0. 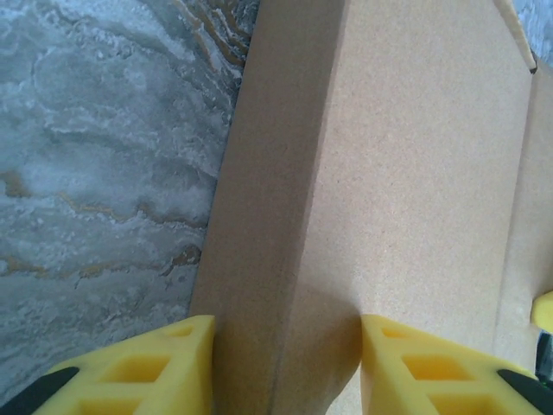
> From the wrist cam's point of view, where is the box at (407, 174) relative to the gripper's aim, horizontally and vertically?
right: 3.9 centimeters; up: 3.4 centimeters
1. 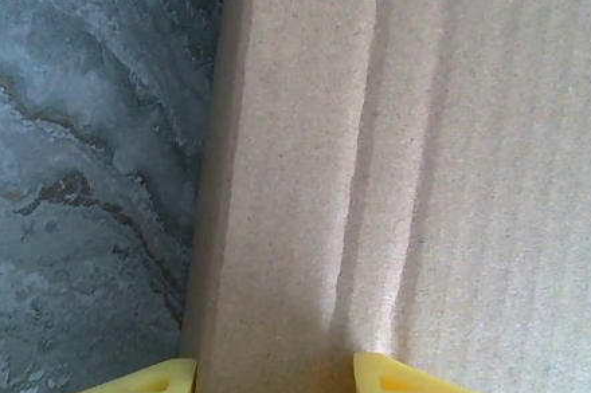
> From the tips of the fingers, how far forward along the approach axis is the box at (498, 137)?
3.7 centimeters
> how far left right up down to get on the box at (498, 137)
right: 4.8 centimeters; up: 3.4 centimeters
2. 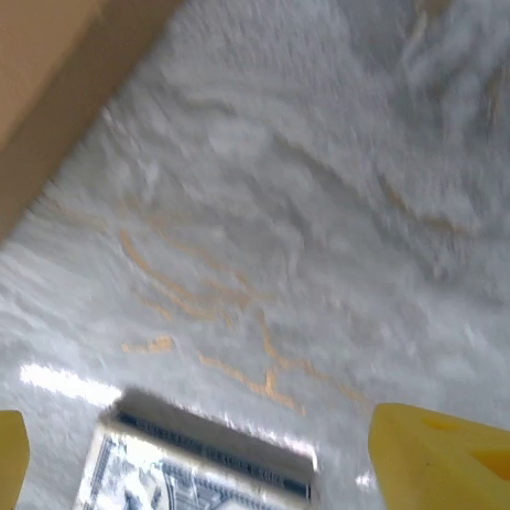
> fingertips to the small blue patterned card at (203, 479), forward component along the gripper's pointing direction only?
4.5 centimeters
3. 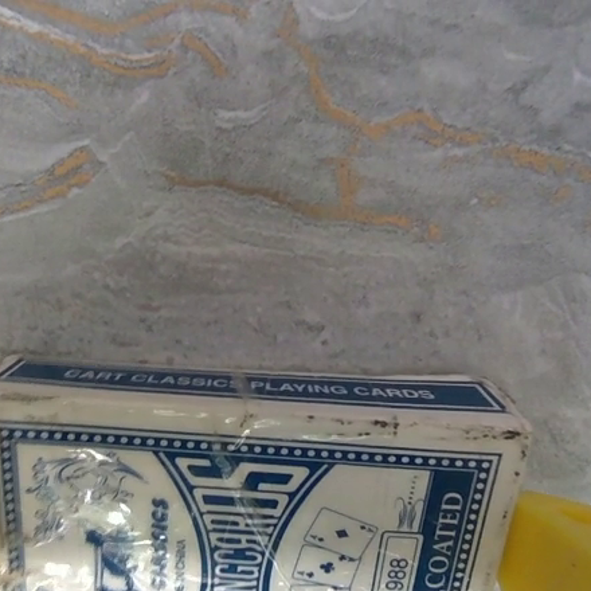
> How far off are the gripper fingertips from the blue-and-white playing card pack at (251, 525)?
0.7 centimeters
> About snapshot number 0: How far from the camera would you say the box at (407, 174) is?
10.9 centimeters
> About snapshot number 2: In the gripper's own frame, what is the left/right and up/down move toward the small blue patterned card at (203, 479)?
right: 0.3 centimeters; down: 7.4 centimeters
